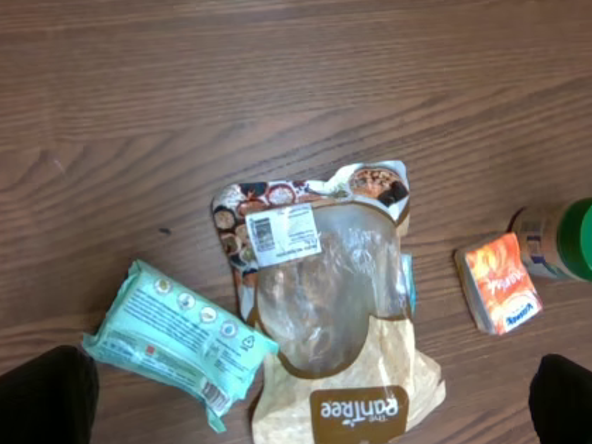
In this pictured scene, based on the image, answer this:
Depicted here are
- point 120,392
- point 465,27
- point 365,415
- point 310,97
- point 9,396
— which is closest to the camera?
point 9,396

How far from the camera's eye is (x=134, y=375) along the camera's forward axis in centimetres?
34.4

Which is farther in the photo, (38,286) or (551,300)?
(551,300)

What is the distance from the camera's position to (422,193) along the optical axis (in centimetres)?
39.8

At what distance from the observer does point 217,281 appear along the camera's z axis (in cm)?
35.9

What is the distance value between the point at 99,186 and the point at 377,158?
22.3 centimetres

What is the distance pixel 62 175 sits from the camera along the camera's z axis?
341mm

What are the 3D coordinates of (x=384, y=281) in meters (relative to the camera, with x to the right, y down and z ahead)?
(0.063, 0.042, 0.327)

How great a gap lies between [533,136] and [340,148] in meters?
0.193

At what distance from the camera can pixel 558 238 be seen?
350 mm

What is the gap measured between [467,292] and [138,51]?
33.5cm

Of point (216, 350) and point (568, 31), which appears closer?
point (216, 350)

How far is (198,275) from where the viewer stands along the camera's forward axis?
1.170ft

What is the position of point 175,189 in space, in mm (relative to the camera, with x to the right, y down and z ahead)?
(-93, -25, 357)

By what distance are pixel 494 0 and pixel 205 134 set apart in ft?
0.995

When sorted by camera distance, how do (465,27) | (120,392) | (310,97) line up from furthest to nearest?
(465,27) → (310,97) → (120,392)

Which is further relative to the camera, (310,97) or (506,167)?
(506,167)

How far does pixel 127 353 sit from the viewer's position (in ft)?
1.025

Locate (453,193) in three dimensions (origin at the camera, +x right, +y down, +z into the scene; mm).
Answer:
(141, -25, 405)

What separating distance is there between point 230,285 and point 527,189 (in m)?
0.286

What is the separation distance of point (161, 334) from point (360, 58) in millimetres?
276

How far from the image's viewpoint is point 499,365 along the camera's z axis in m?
0.406

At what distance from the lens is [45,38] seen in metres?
0.344
